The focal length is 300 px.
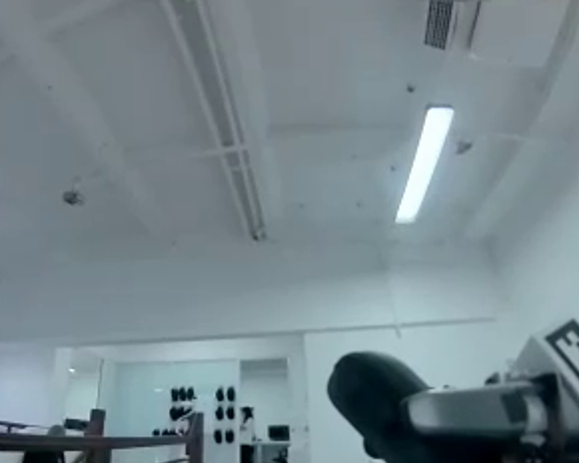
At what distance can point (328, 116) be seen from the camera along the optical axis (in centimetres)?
282.4

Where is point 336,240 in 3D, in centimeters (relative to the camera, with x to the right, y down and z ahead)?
(60.4, 10.6, 398.0)

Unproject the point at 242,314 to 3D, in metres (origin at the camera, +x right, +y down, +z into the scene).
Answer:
(-0.550, 0.974, 3.467)

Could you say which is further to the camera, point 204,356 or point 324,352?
point 204,356

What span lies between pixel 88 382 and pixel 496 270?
6.894 metres

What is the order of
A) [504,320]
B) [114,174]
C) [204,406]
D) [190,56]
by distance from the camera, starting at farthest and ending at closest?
[204,406] > [504,320] > [114,174] > [190,56]

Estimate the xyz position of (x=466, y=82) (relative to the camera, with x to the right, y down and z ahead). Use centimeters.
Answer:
(150.3, -133.1, 250.1)

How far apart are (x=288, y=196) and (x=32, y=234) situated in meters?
3.648

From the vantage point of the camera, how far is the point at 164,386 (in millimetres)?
4702

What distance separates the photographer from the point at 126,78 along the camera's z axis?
2345mm

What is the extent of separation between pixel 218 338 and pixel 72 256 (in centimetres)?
270.1

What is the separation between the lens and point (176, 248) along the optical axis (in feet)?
13.079

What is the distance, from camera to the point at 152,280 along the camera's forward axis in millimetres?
3726

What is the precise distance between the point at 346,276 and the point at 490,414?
142.61 inches

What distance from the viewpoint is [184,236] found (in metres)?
4.091

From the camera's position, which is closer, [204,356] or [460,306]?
[460,306]

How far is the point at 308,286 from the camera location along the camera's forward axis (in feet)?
11.930

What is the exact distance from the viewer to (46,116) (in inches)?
93.13

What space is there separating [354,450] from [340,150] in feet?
10.218

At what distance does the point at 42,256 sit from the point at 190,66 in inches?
152.68

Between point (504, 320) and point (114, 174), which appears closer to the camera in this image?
point (114, 174)

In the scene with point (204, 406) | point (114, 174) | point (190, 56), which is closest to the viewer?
point (190, 56)

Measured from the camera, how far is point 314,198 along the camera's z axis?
3663 mm
